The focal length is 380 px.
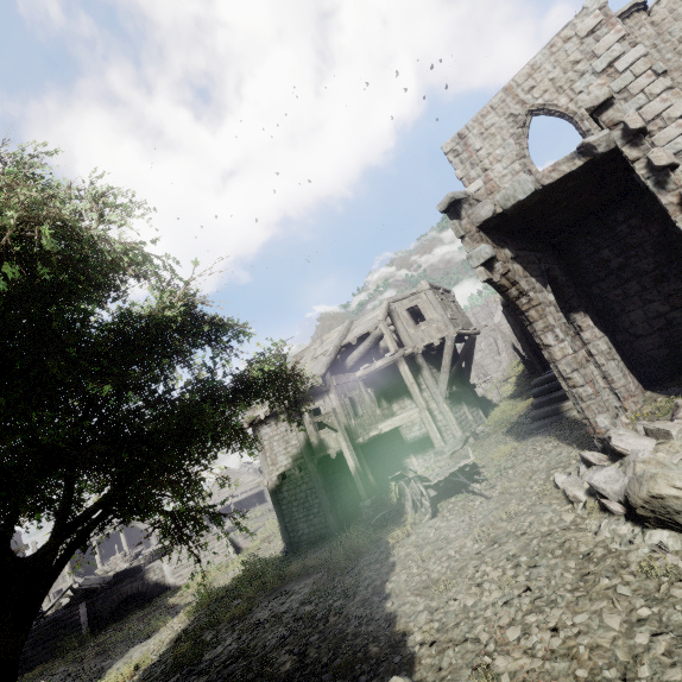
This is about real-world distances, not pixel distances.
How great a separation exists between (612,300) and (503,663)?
10915 millimetres

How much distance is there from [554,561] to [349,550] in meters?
6.62

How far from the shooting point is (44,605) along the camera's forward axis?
28.5 meters

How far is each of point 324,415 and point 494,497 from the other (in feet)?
21.9

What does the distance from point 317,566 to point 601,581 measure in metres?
9.26

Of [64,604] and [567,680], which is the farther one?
[64,604]

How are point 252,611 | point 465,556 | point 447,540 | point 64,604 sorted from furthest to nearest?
point 64,604 > point 252,611 > point 447,540 > point 465,556

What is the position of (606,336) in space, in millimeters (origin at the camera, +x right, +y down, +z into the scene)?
(7894, -150, 11371)

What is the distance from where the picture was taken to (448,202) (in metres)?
8.68

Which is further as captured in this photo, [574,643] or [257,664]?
[257,664]

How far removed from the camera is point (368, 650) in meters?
6.51

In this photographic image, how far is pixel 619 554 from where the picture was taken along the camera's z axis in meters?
5.49

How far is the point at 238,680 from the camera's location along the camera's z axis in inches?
313

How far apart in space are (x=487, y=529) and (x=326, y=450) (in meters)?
9.19

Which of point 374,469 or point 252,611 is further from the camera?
point 374,469

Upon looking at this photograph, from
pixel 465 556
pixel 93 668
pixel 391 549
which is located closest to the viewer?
pixel 465 556

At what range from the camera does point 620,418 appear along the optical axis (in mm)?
8862

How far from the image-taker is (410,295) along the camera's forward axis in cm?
1969

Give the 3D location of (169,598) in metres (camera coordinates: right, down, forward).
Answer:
(-9.05, 13.51, 20.52)

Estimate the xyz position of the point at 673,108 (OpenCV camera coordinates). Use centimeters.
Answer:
(906, -635, 1020)

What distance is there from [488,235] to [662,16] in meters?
8.73

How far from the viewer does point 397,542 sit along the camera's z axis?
10.7 m

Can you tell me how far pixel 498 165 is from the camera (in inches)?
535
